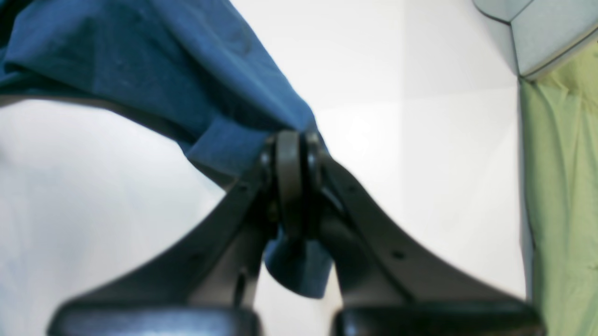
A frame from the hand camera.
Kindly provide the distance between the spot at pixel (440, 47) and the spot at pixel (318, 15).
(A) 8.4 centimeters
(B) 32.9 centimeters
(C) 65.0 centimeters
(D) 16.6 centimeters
D
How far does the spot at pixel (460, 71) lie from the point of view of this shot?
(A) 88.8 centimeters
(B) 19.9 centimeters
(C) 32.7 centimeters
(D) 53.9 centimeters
C
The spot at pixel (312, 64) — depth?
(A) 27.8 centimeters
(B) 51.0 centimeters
A
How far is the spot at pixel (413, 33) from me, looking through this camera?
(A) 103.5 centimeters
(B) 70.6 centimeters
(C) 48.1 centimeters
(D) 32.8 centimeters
D
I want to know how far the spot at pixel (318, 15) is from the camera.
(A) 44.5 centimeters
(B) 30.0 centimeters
B
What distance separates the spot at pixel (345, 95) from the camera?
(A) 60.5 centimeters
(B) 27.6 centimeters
B
